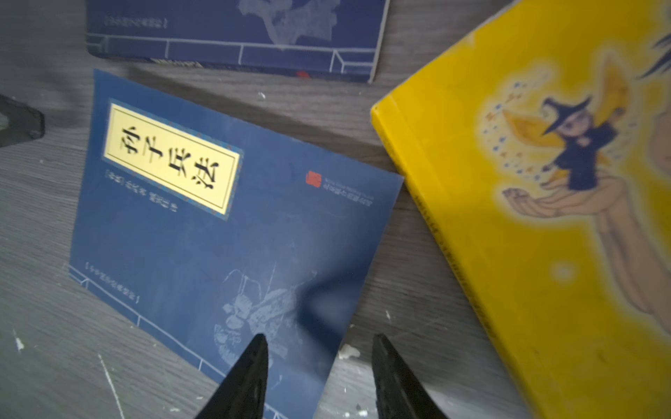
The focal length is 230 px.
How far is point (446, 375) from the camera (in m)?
0.10
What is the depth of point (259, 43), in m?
0.12
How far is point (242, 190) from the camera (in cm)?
11.7
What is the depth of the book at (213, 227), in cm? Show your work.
Real span ≈ 12.8 cm
Opposite edges: (171, 349), (249, 124)
Apparent span = √((249 − 171)² + (349 − 124)²) = 238 px
Distance = focal length × real span / apparent span = 230 × 12.8 / 238 = 12.4 cm
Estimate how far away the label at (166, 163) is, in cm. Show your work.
Real span ≈ 3.1 cm
Opposite edges: (158, 183), (180, 129)
Apparent span = √((180 − 158)² + (183 − 129)²) = 58 px
Distance = focal length × real span / apparent span = 230 × 3.1 / 58 = 12.3 cm
